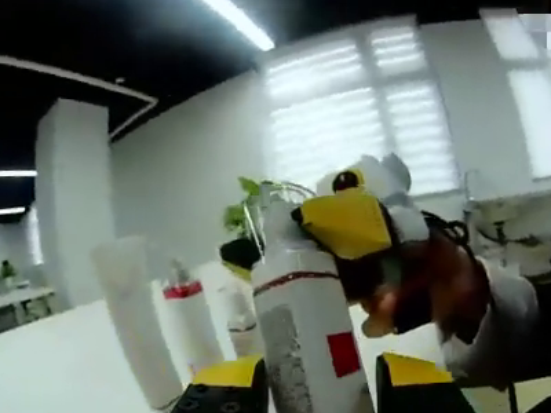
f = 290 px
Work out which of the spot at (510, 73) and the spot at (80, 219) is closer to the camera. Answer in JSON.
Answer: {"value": "spot at (510, 73)"}
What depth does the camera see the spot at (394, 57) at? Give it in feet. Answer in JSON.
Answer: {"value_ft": 7.4}
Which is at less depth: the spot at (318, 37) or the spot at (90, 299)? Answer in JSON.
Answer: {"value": "spot at (90, 299)"}
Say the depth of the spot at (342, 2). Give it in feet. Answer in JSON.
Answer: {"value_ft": 7.1}
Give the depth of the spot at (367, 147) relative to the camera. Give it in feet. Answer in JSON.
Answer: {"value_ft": 7.9}
